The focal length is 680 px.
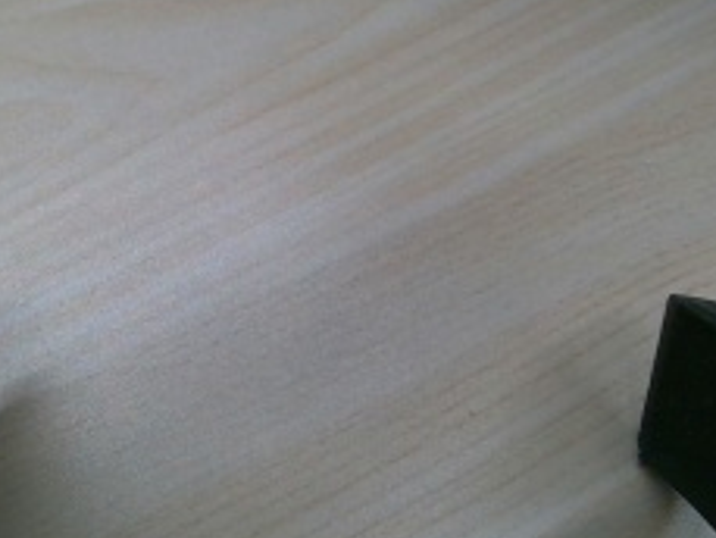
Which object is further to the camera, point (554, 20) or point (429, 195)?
point (554, 20)

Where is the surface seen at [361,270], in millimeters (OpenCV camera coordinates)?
(0, 0, 109)

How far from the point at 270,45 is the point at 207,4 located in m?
0.017

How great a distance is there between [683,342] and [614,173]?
0.047m

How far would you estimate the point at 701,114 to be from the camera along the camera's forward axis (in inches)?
5.23

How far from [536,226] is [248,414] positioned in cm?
5.6

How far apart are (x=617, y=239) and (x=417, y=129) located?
37 mm

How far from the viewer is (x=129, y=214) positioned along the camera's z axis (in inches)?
4.24

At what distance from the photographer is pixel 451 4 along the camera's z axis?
13.9 centimetres

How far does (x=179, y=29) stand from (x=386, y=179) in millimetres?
51

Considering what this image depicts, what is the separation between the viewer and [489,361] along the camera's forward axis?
10.4 centimetres

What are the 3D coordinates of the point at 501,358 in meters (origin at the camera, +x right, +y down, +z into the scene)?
(0.021, 0.013, 0.105)

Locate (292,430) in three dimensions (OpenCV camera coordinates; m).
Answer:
(-0.009, 0.023, 0.095)

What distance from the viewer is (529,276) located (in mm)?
112

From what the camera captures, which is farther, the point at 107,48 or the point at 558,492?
the point at 107,48

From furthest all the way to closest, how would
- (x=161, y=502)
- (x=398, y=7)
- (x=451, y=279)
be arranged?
(x=398, y=7) > (x=451, y=279) > (x=161, y=502)

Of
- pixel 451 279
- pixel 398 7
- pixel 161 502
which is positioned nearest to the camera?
pixel 161 502

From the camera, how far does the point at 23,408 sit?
0.298 ft

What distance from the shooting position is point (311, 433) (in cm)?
9.5

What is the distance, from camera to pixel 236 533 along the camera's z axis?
8.8cm

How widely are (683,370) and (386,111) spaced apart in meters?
0.065

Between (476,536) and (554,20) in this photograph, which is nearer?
(476,536)

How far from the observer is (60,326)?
9.7 cm
